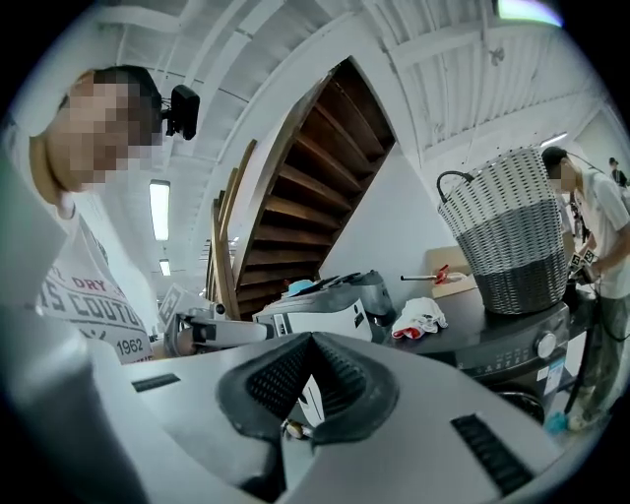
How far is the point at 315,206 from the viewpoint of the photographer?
1.576 m

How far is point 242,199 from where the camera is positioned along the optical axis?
4.050 ft

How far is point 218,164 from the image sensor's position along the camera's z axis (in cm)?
109.5

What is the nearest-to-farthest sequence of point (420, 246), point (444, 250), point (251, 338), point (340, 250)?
1. point (251, 338)
2. point (444, 250)
3. point (420, 246)
4. point (340, 250)

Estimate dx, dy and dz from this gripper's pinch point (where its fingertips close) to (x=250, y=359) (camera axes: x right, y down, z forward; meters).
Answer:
(-0.024, -0.002, -0.047)

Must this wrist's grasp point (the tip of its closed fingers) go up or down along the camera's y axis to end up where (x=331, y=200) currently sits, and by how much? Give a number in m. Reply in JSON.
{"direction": "up", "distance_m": 0.632}

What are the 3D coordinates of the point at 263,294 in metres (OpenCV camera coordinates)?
(-0.619, 0.484, 1.685)

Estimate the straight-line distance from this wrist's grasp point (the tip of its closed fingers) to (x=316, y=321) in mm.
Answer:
623

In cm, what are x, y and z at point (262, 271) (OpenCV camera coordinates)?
(-60.2, 19.2, 162.9)

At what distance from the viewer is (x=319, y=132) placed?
0.999 meters

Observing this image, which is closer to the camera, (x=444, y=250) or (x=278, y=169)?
(x=278, y=169)

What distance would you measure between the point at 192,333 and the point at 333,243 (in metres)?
1.965

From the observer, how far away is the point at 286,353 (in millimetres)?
77

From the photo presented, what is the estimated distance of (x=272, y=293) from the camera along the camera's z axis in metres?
1.776

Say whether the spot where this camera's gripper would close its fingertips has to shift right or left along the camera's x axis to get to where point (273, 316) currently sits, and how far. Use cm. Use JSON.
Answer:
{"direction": "left", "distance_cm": 23.0}

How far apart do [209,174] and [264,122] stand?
0.717m

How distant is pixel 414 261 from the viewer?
1.502 metres

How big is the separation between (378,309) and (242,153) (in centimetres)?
185.1

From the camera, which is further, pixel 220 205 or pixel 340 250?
pixel 340 250

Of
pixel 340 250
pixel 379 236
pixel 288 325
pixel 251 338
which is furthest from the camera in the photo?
pixel 340 250

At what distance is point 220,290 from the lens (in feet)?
4.051

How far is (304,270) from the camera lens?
2162 mm

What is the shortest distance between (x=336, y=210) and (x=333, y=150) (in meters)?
0.719

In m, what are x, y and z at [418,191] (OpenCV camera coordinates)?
(1.204, -0.732, 1.446)

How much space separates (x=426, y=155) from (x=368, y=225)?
1.623 meters

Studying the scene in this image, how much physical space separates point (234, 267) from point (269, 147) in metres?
1.106
